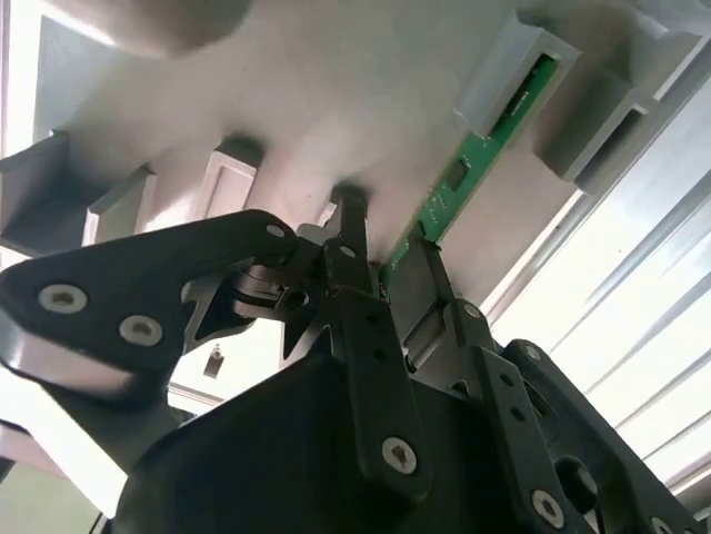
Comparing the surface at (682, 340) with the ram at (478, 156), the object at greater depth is the surface at (682, 340).
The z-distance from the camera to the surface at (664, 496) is 8.7 cm.
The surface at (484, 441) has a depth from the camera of 8.0 cm.
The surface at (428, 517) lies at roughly 6.4 cm from the camera.
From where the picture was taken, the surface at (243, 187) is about 17.2 cm away.
